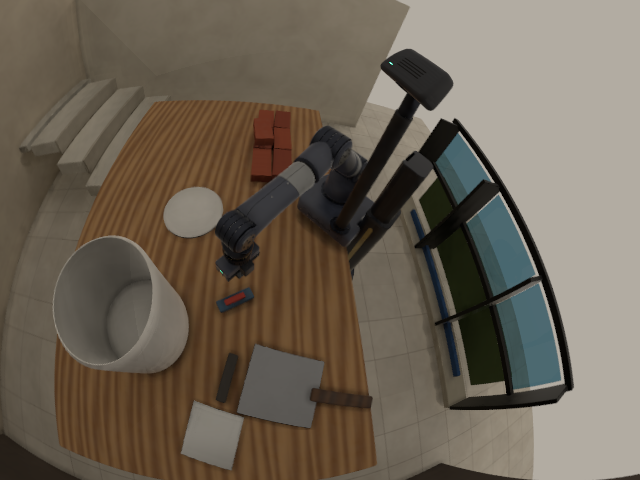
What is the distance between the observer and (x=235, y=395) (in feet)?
2.186

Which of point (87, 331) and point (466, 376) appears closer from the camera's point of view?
point (87, 331)

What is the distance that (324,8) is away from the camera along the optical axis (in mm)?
1659

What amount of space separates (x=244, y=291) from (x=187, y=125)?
114.1cm

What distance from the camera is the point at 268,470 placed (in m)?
0.544

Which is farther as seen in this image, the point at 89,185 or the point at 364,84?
the point at 364,84

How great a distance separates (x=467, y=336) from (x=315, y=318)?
159.9 cm

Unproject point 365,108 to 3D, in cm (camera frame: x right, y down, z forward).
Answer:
(76.0, -219.6, 359.3)

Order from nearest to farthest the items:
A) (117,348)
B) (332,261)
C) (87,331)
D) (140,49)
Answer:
(87,331), (117,348), (332,261), (140,49)

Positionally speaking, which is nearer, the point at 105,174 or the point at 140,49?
the point at 105,174

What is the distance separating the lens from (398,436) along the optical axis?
131.6 cm

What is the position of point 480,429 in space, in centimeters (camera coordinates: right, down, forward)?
(150.0, 177.1, 141.2)

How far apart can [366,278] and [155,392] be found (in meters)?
1.675

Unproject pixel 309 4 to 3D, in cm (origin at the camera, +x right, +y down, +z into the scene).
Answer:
(-10.5, -235.6, 160.8)

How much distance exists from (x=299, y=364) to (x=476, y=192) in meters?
1.538

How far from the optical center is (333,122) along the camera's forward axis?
3.014 metres

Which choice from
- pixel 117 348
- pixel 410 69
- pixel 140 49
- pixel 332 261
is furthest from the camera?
pixel 140 49

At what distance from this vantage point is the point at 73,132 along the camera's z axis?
1241mm

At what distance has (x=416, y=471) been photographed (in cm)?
115.9

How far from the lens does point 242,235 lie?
17.55 inches

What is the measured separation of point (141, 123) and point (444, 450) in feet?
11.035

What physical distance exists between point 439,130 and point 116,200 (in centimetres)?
235.1

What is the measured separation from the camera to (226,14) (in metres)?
1.561
